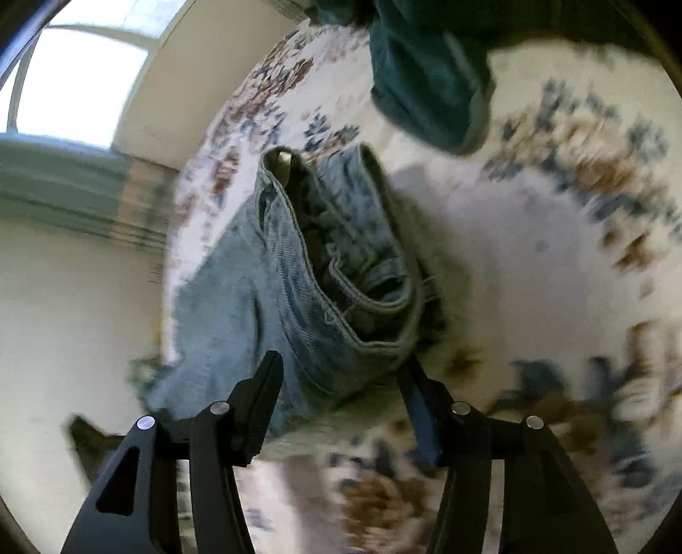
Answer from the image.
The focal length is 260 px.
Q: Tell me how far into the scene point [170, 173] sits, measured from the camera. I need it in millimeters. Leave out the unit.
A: 1394
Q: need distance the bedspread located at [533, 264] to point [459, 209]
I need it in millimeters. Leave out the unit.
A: 85
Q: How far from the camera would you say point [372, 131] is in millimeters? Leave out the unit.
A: 298
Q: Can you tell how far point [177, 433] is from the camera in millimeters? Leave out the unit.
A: 60
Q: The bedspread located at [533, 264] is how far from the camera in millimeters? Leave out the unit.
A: 165
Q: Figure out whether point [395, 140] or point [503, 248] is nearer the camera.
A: point [503, 248]
